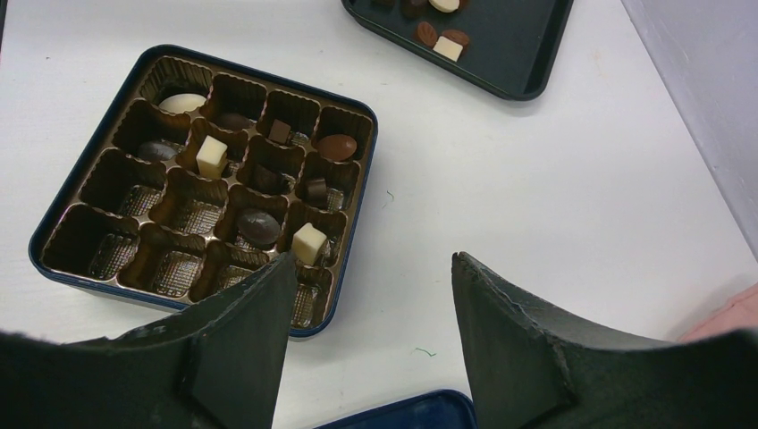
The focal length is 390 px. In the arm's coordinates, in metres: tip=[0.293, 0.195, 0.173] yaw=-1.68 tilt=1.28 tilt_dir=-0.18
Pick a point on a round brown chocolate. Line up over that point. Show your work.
Round brown chocolate: pixel (338, 145)
Where the gripper would land: (335, 303)
Error right in the picture: about 0.001 m
Error up in the picture: about 0.138 m
Picture right, in the arm's axes = (cos(yaw), sin(yaw)) = (cos(-1.68), sin(-1.68)) = (-0.109, -0.994)
Picture up, in the arm's axes = (-sin(yaw), cos(yaw)) = (0.994, -0.109)
Move = error right * picture right + error up * picture up = 0.001 * (-0.109, -0.994) + 0.138 * (0.994, -0.109) = (0.137, -0.016) m
Target = tip + move = (0.293, 0.195) + (0.137, -0.016) = (0.430, 0.179) m
Length of the move = sqrt(0.137^2 + (-0.016)^2) = 0.138 m
Lined up to begin with (within 0.02 m)? 0.138 >= 0.02, so no
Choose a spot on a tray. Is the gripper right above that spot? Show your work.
Tray: pixel (138, 239)
Where the gripper would land: (335, 303)
Error right in the picture: about -0.128 m
Error up in the picture: about 0.038 m
Picture right, in the arm's axes = (cos(yaw), sin(yaw)) = (cos(-1.68), sin(-1.68)) = (-0.109, -0.994)
Picture up, in the arm's axes = (-sin(yaw), cos(yaw)) = (0.994, -0.109)
Move = error right * picture right + error up * picture up = -0.128 * (-0.109, -0.994) + 0.038 * (0.994, -0.109) = (0.052, 0.123) m
Target = tip + move = (0.293, 0.195) + (0.052, 0.123) = (0.345, 0.318) m
Length of the move = sqrt(0.052^2 + 0.123^2) = 0.134 m
Lined up (within 0.02 m)? 0.134 >= 0.02, so no
